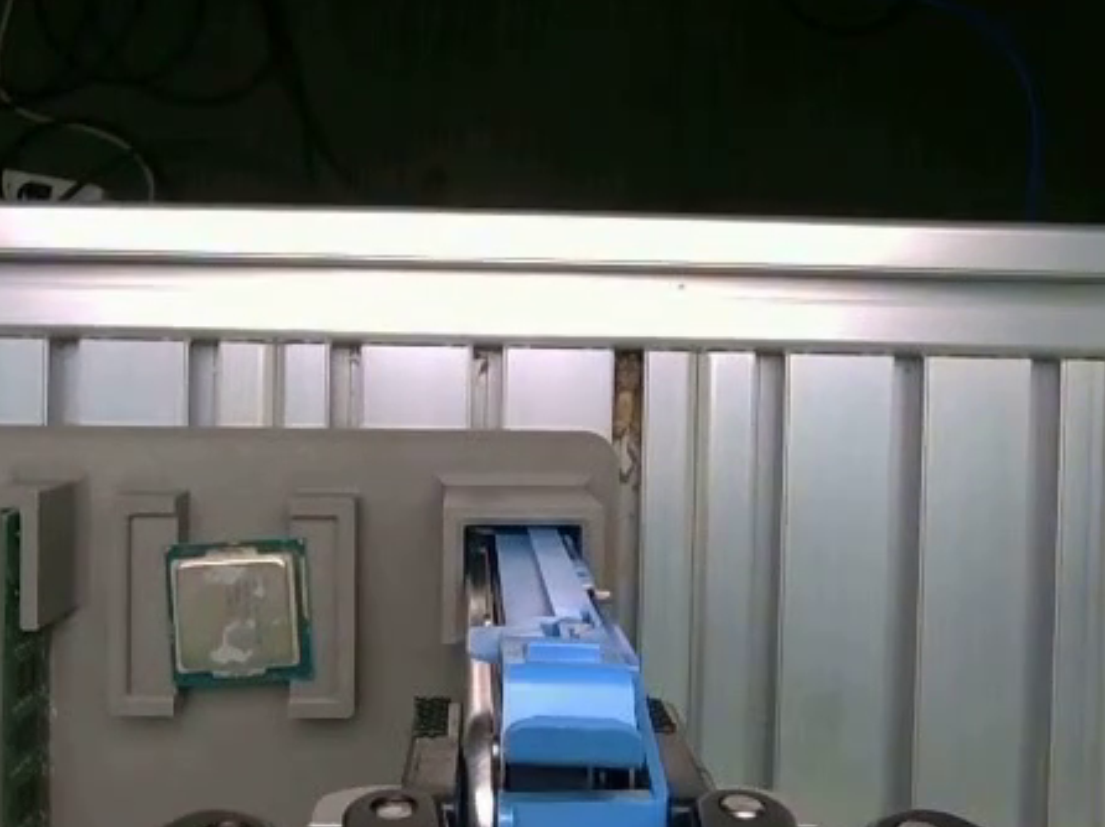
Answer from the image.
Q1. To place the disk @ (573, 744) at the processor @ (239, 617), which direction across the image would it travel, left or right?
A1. left

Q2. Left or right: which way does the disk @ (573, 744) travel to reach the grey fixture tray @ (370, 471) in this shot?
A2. left

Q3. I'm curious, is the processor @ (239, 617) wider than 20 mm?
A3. yes

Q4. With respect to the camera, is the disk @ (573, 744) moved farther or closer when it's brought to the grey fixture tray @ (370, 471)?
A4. farther

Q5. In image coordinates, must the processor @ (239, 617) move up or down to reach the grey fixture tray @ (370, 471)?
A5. up

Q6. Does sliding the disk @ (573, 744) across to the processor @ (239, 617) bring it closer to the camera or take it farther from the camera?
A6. farther

